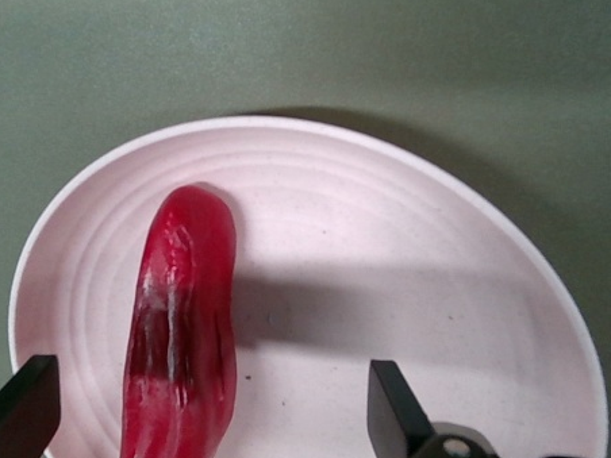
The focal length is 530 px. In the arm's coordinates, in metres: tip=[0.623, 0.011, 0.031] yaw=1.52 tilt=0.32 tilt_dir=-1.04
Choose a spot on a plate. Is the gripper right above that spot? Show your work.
Plate: at (373, 257)
Where the gripper would land: (219, 382)
Error right in the image ≈ 0.045 m
Error up in the image ≈ 0.037 m
Image right, in the arm's axes = (cos(yaw), sin(yaw)) = (cos(1.52), sin(1.52)) = (0.051, 0.999)
Image up, in the arm's axes = (-sin(yaw), cos(yaw)) = (-0.999, 0.051)
Move = error right × image right + error up × image up = 0.045 × (0.051, 0.999) + 0.037 × (-0.999, 0.051) = (-0.035, 0.047) m
Target = tip + move = (0.623, 0.011) + (-0.035, 0.047) = (0.588, 0.058) m
Distance to move = √((-0.035)² + 0.047²) = 0.059 m
Lined up (within 0.02 m)? 0.059 ≥ 0.02, so no
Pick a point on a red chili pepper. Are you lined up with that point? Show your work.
Red chili pepper: at (181, 368)
Where the gripper would land: (219, 382)
Error right in the image ≈ -0.009 m
Error up in the image ≈ 0.009 m
Image right, in the arm's axes = (cos(yaw), sin(yaw)) = (cos(1.52), sin(1.52)) = (0.051, 0.999)
Image up, in the arm's axes = (-sin(yaw), cos(yaw)) = (-0.999, 0.051)
Move = error right × image right + error up × image up = -0.009 × (0.051, 0.999) + 0.009 × (-0.999, 0.051) = (-0.009, -0.009) m
Target = tip + move = (0.623, 0.011) + (-0.009, -0.009) = (0.614, 0.002) m
Distance to move = √((-0.009)² + (-0.009)²) = 0.013 m
Lined up (within 0.02 m)? 0.013 < 0.02, so yes
